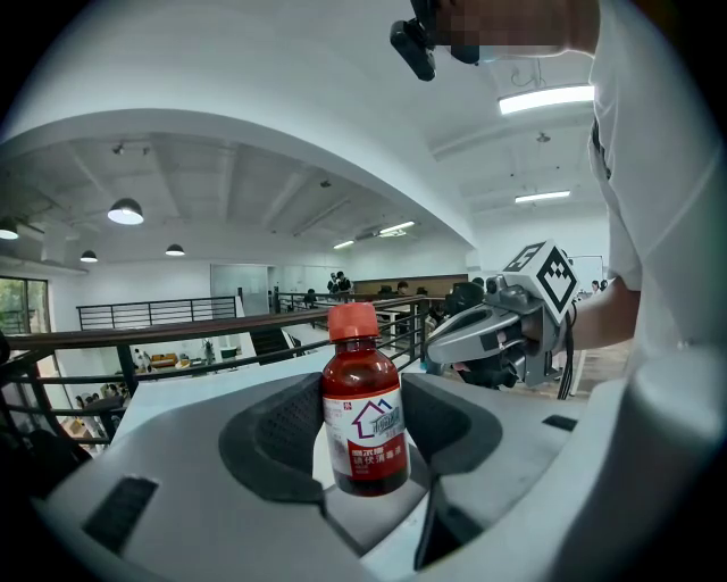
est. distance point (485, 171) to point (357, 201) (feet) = 10.5
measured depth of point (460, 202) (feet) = 11.4
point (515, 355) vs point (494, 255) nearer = point (515, 355)
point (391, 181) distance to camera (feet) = 5.3
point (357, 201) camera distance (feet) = 14.3
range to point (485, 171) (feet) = 9.1
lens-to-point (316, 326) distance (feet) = 14.2
